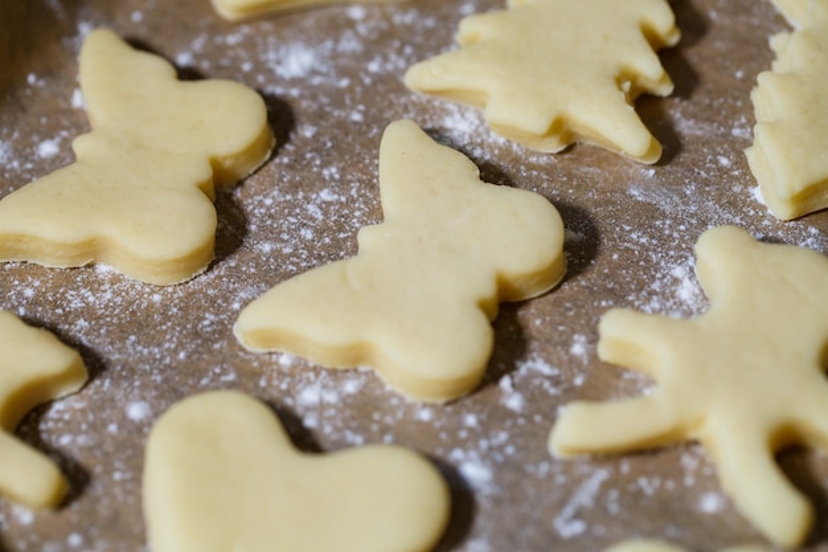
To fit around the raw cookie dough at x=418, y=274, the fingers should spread 5.8 centimetres.
